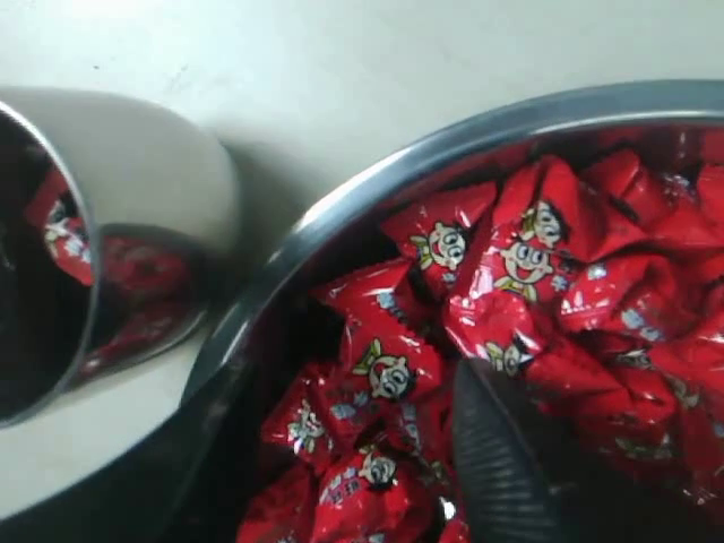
- depth at the spot at 170,430 (mm): 86
- the spot at 338,251 z-depth (mm): 137
- range to the spot at 386,216 (mm): 135
